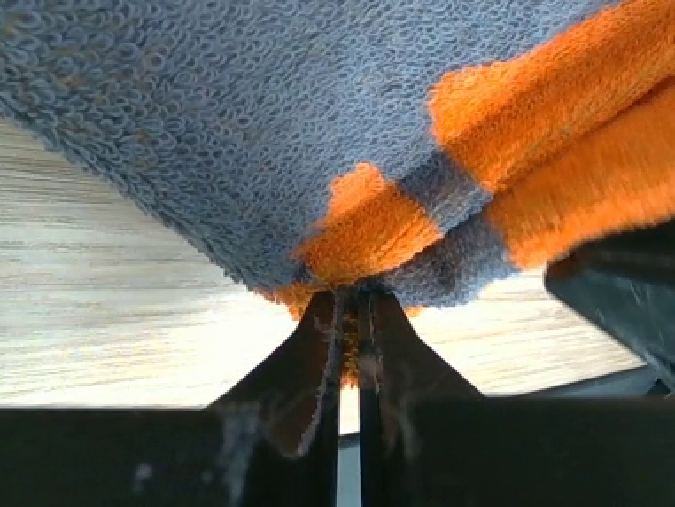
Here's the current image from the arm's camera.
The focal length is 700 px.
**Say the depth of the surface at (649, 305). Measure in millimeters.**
122 mm.

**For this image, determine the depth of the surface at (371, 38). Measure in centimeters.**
10.4 cm.

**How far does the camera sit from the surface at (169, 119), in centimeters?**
9.6 cm.

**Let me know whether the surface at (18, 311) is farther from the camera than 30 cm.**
No.

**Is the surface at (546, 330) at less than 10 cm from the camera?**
No.

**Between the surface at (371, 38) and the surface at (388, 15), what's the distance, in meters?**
0.004 m.

